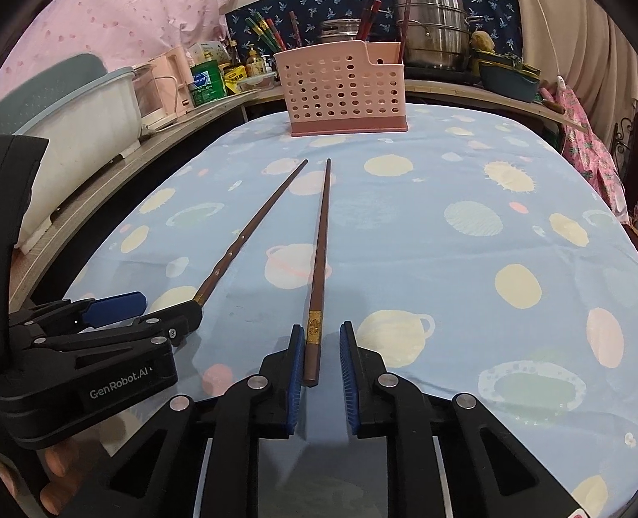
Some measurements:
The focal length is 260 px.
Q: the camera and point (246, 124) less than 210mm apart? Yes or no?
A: No.
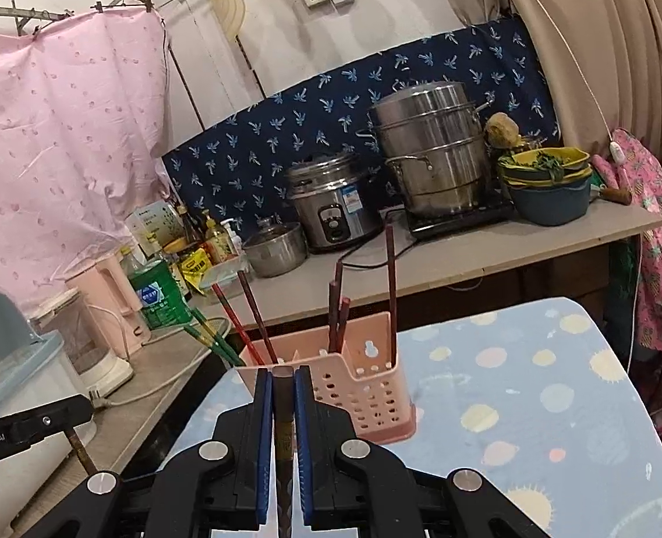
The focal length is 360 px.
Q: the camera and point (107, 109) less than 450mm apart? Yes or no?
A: No.
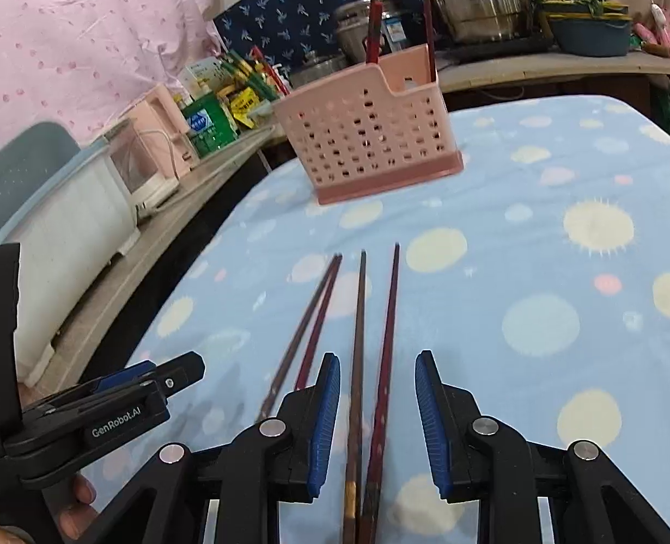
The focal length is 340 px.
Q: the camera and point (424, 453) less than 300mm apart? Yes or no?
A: Yes.
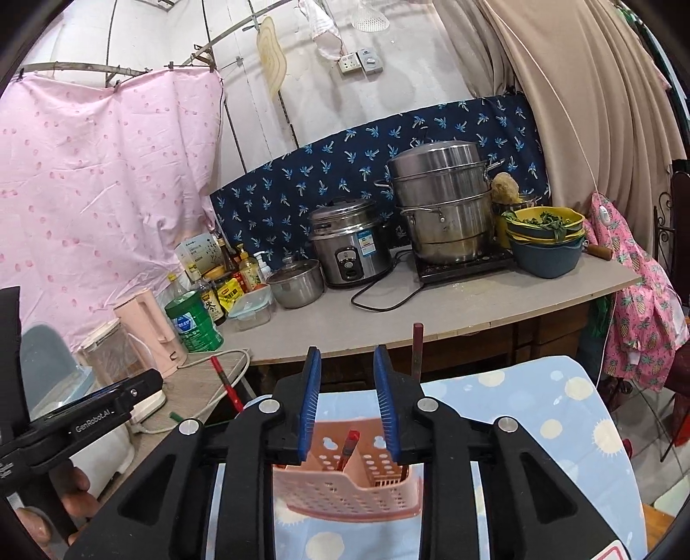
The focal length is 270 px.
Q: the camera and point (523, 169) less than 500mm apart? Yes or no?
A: No.
